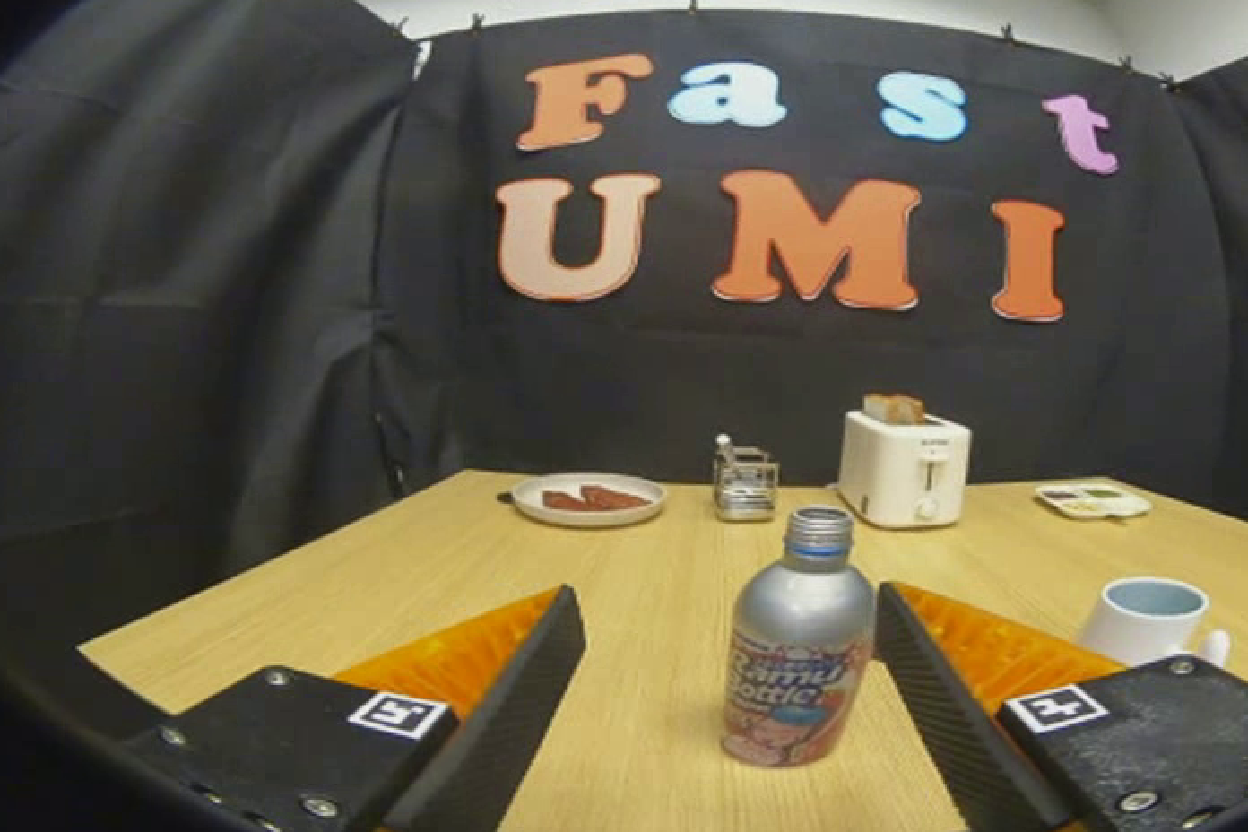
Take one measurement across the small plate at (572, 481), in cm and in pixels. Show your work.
Real size ≈ 20.0 cm
Opposite edges: (513, 500), (664, 500)
Size in pixels = 664 - 513 = 151 px
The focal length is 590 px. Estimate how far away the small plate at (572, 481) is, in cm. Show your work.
Depth = focal length × real size / size in pixels = 590 × 20.0 / 151 = 78.1 cm
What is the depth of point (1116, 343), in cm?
82.6
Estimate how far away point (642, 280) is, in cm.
87.1
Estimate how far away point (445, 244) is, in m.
0.886
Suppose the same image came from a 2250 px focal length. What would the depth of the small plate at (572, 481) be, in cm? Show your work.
Depth = focal length × real size / size in pixels = 2250 × 20.0 / 151 = 298.0 cm
